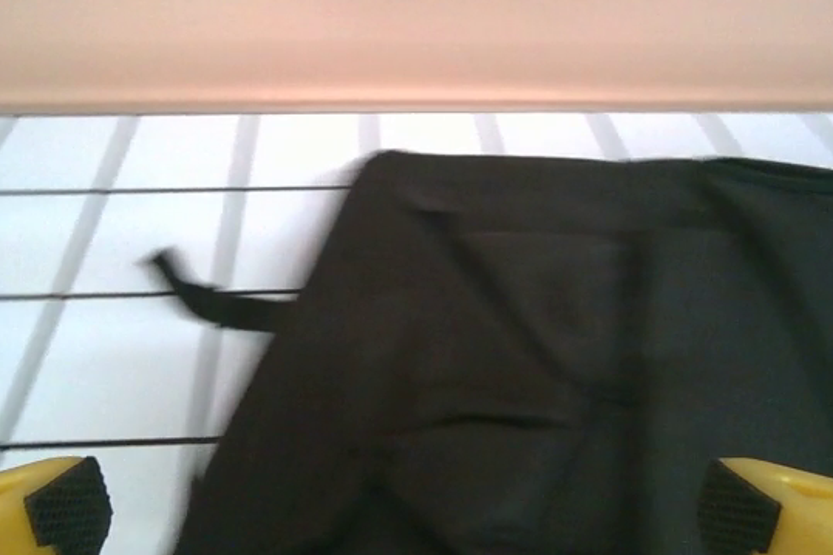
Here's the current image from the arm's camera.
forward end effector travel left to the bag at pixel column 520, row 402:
126 millimeters
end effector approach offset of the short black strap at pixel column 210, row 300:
257 millimeters
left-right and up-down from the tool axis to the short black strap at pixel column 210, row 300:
left by 115 millimeters / down by 113 millimeters
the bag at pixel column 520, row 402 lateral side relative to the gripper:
right
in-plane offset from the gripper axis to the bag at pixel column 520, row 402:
right by 49 millimeters / down by 85 millimeters
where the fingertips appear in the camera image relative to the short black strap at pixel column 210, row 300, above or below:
below
